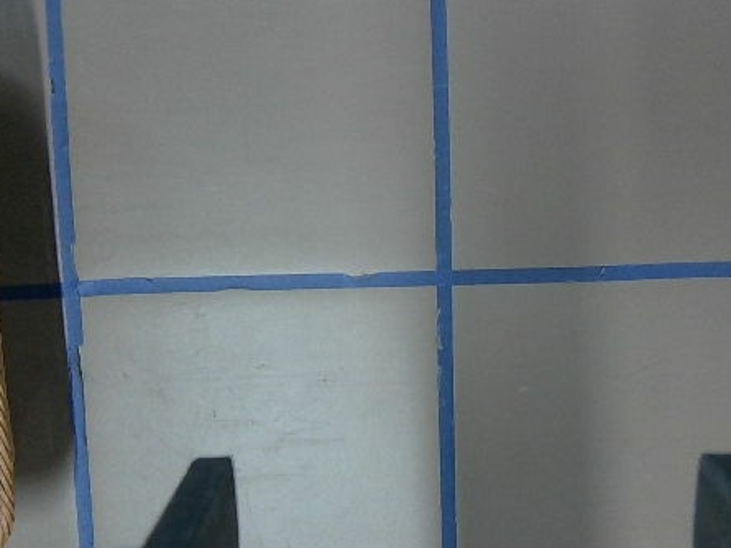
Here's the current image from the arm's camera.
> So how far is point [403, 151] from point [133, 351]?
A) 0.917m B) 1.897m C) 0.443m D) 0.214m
D
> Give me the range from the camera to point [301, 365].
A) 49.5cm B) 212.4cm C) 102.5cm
A
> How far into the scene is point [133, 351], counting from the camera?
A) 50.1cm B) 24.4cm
A
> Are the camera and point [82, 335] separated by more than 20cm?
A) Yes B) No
A
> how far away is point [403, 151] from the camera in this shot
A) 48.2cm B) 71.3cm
A
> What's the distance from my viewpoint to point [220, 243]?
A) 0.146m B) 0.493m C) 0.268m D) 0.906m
B
